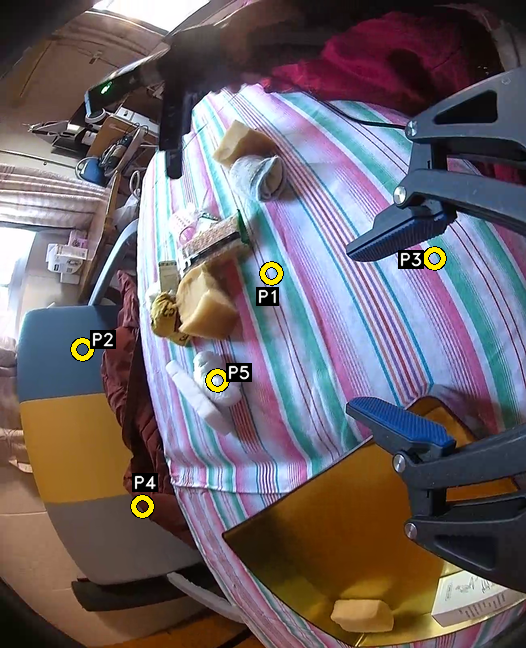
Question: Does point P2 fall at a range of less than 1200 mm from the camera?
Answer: yes

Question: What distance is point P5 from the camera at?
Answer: 247 mm

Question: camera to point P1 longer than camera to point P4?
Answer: no

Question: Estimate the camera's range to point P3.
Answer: 159 mm

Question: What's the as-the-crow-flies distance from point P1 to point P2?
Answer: 890 mm

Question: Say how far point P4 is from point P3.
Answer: 682 mm

